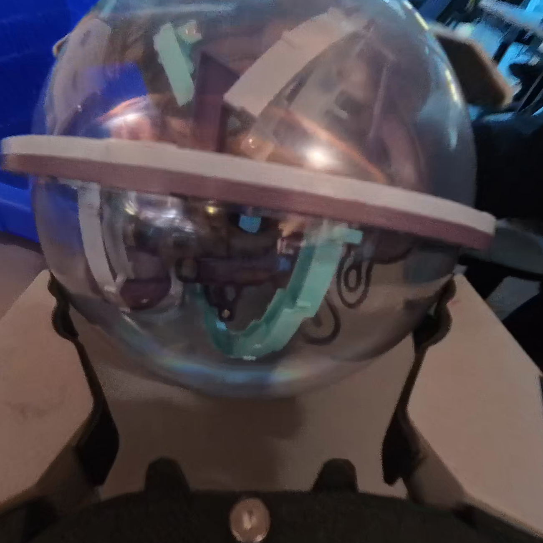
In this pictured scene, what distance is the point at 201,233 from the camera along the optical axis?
0.246ft

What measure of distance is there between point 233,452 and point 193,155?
0.513 feet

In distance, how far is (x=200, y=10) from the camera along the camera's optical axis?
3.23 inches

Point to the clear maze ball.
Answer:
[252,162]

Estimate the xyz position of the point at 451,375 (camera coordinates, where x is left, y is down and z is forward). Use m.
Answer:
(-0.042, 0.024, 0.079)

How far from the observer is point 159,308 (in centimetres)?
8.5

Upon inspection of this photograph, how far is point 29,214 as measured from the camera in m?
0.187

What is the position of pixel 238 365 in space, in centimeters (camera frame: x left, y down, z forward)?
(0.9, 2.6, 9.1)

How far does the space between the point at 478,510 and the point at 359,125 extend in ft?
0.254

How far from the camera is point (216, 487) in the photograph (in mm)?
155

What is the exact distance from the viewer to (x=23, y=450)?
59 millimetres

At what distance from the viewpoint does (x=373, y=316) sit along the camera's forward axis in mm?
89

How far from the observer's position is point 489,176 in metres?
0.387
